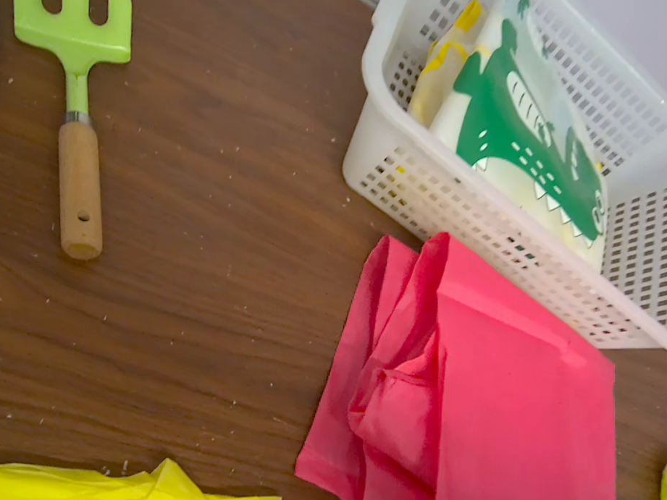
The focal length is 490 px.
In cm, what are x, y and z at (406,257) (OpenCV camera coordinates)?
(5.7, 0.9, 40.3)

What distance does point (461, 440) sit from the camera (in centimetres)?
32.9

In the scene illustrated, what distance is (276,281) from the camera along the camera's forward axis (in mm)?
364

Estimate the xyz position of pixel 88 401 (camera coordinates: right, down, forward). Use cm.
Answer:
(-14.5, 8.4, 26.7)

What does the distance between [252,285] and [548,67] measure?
1.132 ft

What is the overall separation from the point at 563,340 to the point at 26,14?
45.4cm

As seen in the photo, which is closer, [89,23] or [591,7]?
[89,23]

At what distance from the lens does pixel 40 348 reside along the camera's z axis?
0.872 feet

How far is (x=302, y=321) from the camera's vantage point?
361 mm

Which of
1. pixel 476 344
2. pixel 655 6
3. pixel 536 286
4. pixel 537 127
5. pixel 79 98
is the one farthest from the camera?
pixel 655 6

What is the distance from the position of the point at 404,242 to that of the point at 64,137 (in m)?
0.272

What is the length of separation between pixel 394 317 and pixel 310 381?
82 mm

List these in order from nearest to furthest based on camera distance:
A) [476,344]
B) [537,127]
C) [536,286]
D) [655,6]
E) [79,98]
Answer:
1. [79,98]
2. [476,344]
3. [536,286]
4. [537,127]
5. [655,6]

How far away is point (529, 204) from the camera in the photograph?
42.9cm

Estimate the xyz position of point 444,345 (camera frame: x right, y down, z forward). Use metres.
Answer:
(0.079, 0.067, 0.354)

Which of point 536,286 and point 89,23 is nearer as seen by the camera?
point 89,23

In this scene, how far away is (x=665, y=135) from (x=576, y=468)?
0.336m

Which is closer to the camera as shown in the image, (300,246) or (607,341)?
(300,246)

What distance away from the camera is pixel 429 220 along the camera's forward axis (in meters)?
0.410

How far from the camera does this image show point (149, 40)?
15.60 inches

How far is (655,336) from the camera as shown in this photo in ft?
1.251

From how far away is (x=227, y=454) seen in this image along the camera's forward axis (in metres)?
0.295

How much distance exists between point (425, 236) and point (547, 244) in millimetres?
102
